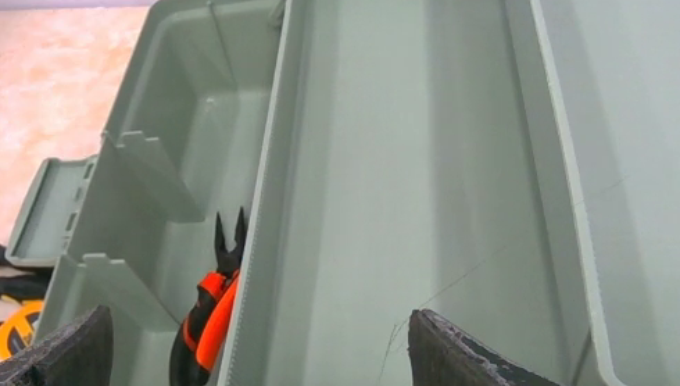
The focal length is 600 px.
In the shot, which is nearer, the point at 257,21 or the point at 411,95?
the point at 411,95

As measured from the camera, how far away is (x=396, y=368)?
263mm

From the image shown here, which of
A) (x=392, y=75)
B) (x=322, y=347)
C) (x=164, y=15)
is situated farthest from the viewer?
(x=164, y=15)

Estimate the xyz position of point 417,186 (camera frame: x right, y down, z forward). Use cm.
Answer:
(4.0, -0.3, 32.8)

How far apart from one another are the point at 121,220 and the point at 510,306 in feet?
0.907

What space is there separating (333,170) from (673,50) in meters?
0.166

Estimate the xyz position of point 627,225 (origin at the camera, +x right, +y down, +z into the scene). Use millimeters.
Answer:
(98, 12, 217)

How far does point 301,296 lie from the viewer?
11.36 inches

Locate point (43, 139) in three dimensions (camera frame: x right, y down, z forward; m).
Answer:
(-0.294, -0.054, 0.571)

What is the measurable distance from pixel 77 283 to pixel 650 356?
0.310 metres

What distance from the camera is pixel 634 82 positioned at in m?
0.262

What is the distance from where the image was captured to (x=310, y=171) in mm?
341

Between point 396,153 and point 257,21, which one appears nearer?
point 396,153

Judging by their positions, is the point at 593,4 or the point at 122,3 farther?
the point at 122,3

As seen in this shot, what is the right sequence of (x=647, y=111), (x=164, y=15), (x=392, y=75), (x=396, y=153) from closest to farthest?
(x=647, y=111), (x=396, y=153), (x=392, y=75), (x=164, y=15)

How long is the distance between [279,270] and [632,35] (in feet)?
0.619

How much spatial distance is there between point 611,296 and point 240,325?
0.451ft

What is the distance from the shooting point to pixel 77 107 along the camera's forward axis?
23.51 inches

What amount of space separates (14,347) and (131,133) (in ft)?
0.590

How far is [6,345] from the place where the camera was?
41.4 cm

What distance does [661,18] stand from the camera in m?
0.286

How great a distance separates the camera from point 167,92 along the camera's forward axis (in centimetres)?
51.3

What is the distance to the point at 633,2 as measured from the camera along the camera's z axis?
29.4cm
